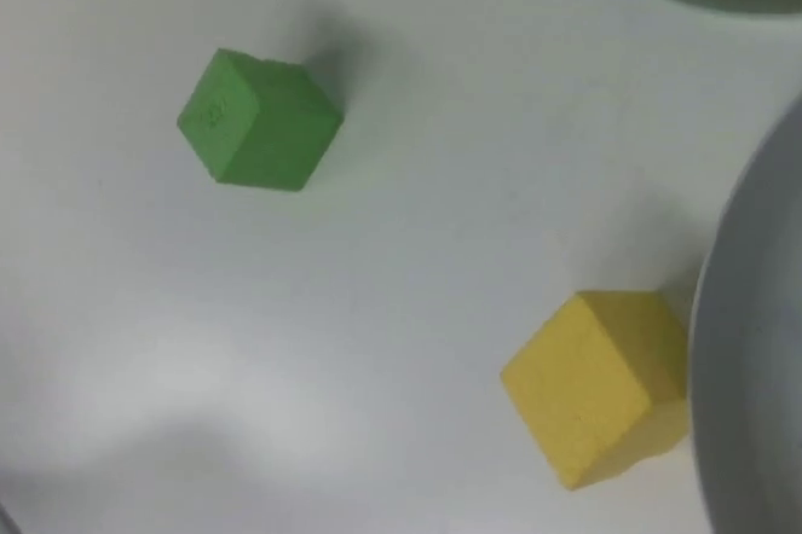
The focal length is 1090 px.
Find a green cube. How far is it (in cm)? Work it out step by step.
Position in the image: (261, 119)
Edge pixels: (196, 88), (321, 157)
Apparent size = √((321 - 196)² + (157 - 88)²) = 143 px
Physical size ≈ 4.8 cm
Distance = focal length × physical size / apparent size = 1090 × 4.8 / 143 = 36.6 cm
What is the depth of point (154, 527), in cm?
42.8
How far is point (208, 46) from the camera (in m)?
0.440
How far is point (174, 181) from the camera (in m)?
0.445
